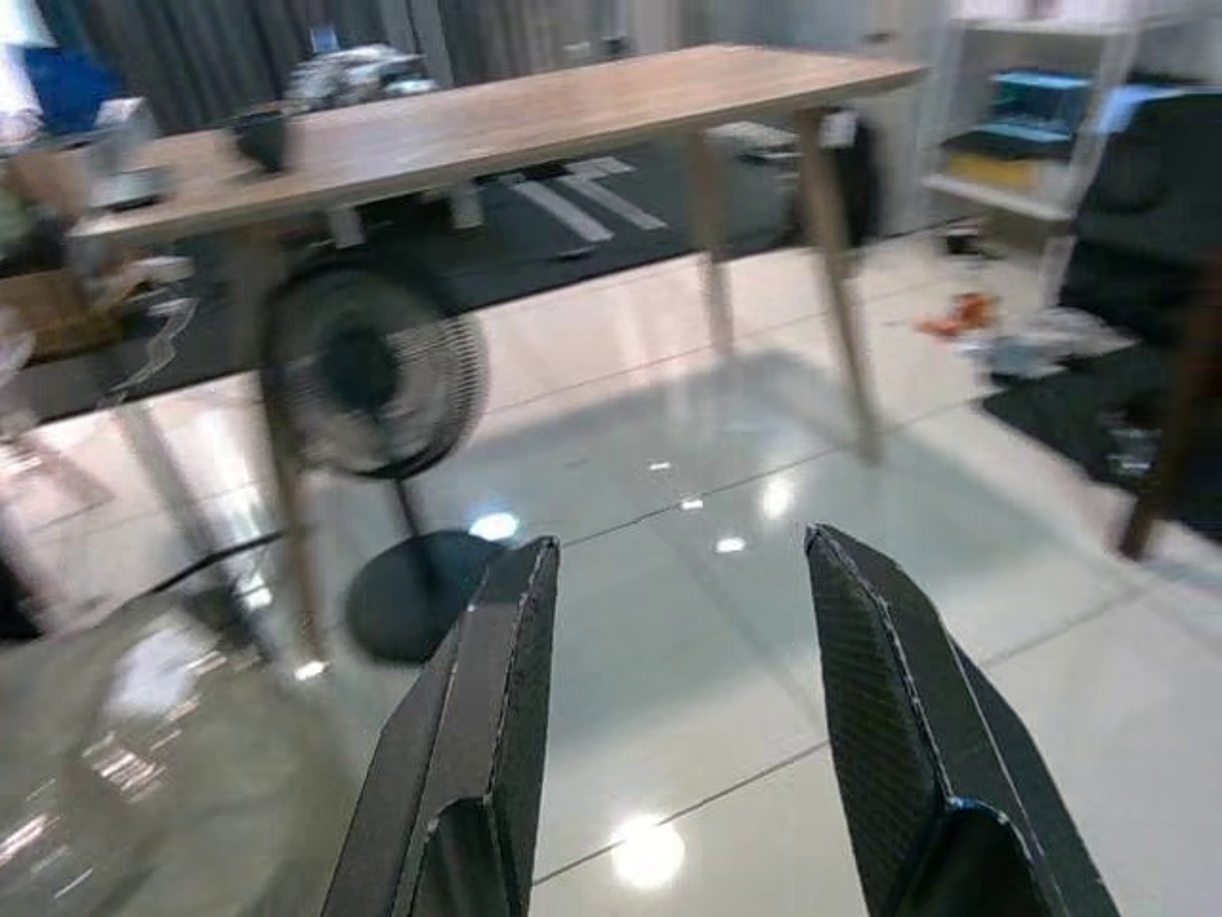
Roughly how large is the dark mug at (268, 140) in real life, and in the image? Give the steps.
Physical size ≈ 5.8 cm
Opposite edges: (235, 140), (287, 140)
Size in pixels = 287 - 235 = 52 px
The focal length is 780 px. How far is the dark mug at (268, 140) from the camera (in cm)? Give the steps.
Depth = focal length · physical size / size in pixels = 780 · 5.8 / 52 = 87.0 cm
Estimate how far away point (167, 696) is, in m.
0.703
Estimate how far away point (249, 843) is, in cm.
60.2
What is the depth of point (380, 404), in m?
1.015
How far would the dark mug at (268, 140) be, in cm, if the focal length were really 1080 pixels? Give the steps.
Depth = focal length · physical size / size in pixels = 1080 · 5.8 / 52 = 120.5 cm
